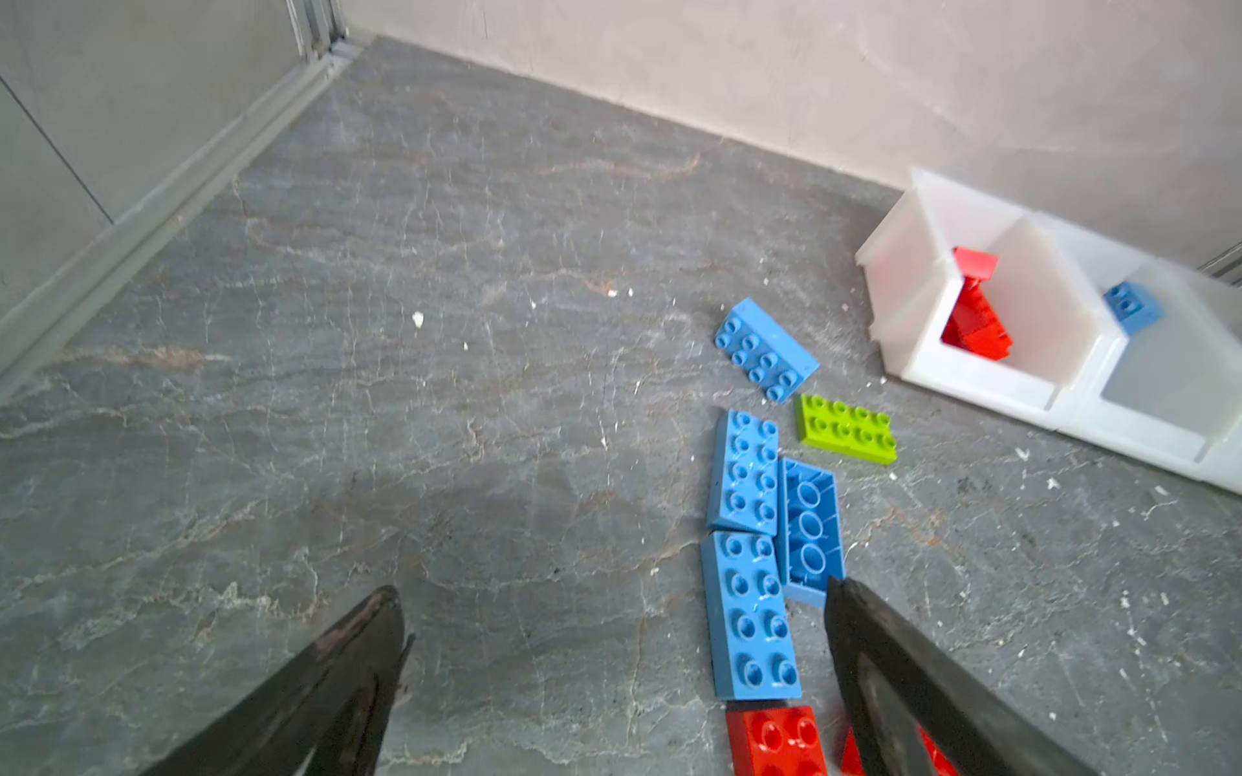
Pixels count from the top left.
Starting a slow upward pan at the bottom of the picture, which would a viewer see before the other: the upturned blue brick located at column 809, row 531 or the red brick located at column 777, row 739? The red brick.
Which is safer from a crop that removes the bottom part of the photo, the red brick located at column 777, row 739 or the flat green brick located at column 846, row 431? The flat green brick.
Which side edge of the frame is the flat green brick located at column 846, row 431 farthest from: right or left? Left.
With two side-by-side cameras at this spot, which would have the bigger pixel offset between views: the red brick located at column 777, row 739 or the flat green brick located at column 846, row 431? The red brick.
